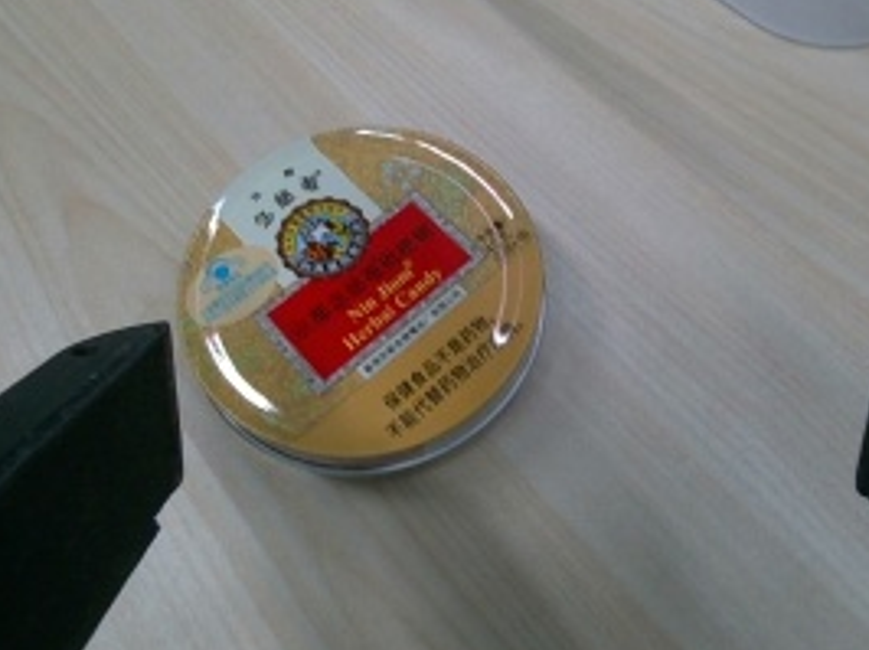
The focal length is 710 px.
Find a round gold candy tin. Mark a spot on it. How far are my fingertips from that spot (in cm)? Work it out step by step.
Where the fingertips would meet: pixel (502, 335), depth ≈ 11.2 cm
Round gold candy tin: pixel (364, 282), depth ≈ 13.4 cm
Forward = object depth − fingertip depth = 13.4 − 11.2 = 2.2 cm
Right of the fingertips ≈ -2.4 cm
Down from the fingertips ≈ -0.9 cm
Total distance = √(forward² + right² + down²) = √(2.2² + (-2.4)² + (-0.9)²) = 3.4 cm
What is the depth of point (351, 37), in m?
0.192
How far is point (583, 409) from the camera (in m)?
0.146
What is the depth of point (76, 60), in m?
0.193
